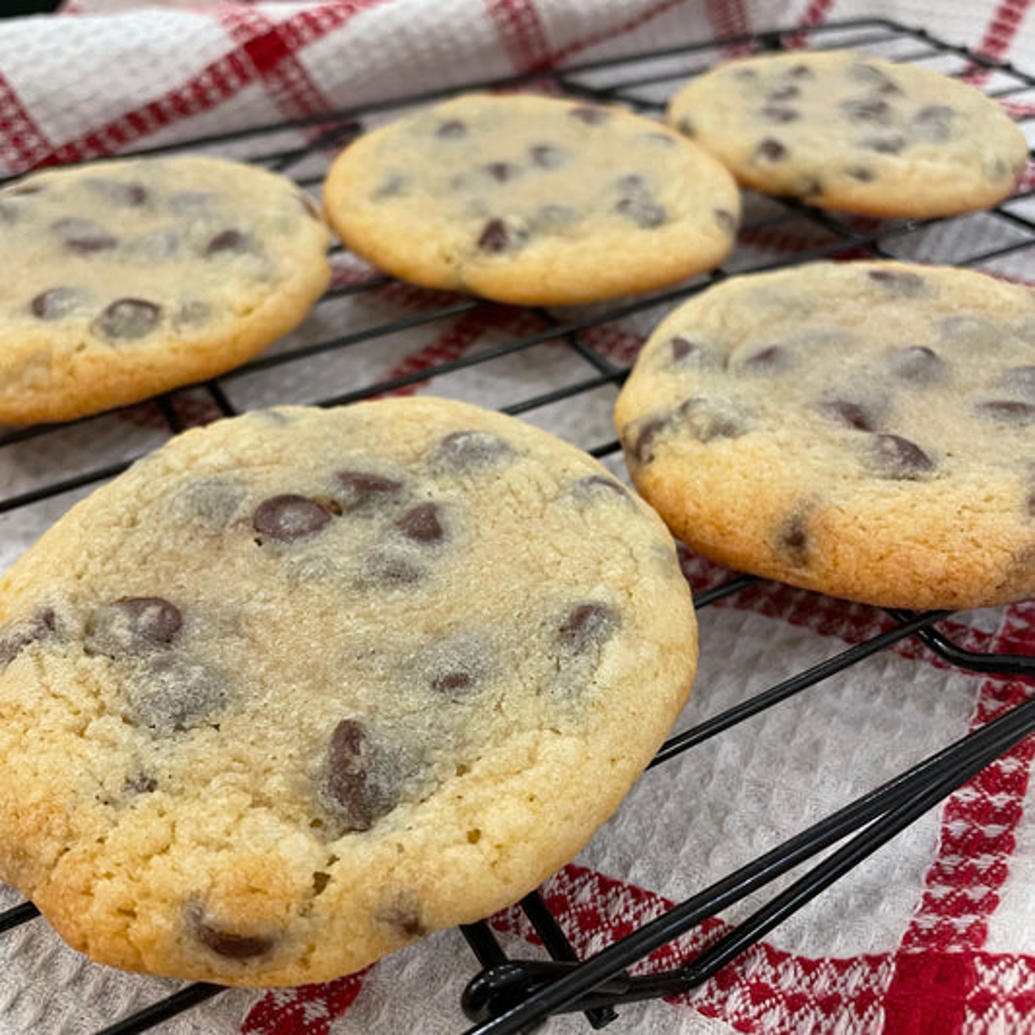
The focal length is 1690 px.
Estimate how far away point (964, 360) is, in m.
0.231
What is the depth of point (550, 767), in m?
0.183
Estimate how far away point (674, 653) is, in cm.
19.6
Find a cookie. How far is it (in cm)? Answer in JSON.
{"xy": [531, 200], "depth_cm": 27.5}
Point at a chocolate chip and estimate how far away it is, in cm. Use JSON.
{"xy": [356, 777], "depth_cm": 18.0}
